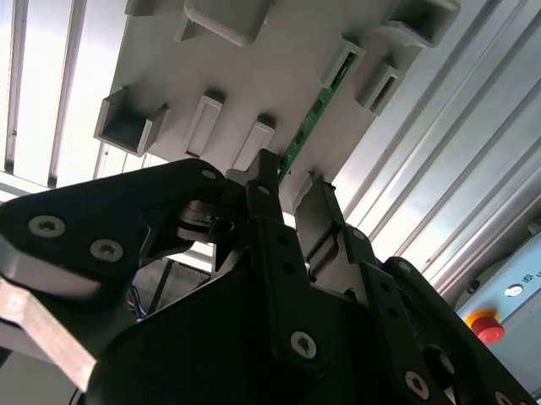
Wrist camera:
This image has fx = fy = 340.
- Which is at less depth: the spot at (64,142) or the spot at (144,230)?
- The spot at (144,230)
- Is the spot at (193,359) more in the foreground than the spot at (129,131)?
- Yep
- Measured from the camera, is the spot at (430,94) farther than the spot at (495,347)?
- Nope
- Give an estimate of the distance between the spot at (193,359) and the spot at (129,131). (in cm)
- 24.8 cm
